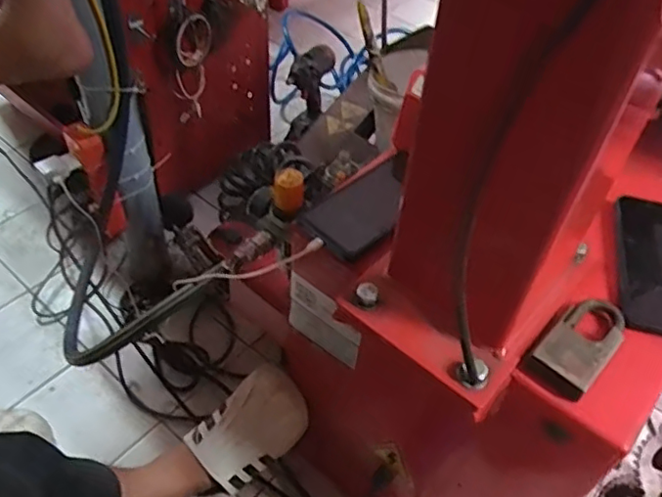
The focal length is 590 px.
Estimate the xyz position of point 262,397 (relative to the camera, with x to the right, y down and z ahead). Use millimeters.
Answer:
(-89, 195, 775)

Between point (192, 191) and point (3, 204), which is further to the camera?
point (3, 204)

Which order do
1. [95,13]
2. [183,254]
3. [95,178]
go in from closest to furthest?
1. [95,13]
2. [95,178]
3. [183,254]

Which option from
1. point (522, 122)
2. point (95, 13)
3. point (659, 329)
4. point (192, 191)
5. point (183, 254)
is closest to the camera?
point (522, 122)

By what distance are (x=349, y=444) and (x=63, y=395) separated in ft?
1.580

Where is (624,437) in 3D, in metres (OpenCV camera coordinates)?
(0.228, 0.147, 0.459)

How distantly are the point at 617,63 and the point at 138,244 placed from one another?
92.5 centimetres

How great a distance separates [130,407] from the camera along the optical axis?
1.003 m

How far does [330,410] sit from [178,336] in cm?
31.3

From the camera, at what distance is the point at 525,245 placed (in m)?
0.369

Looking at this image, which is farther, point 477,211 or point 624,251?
point 624,251

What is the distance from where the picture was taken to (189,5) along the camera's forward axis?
1.007 meters

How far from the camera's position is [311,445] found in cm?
93.6

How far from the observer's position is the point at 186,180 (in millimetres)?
1221

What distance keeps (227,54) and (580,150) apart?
3.041 feet

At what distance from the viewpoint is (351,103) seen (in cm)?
104.7

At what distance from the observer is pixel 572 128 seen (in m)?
0.317

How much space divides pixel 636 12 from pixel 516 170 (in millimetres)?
95

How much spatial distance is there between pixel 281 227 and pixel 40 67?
14.68 inches

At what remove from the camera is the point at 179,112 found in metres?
1.089

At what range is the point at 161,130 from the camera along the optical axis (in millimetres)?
1079

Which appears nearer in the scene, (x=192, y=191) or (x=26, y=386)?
(x=26, y=386)

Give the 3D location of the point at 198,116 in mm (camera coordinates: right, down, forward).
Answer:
(-256, -255, 1152)
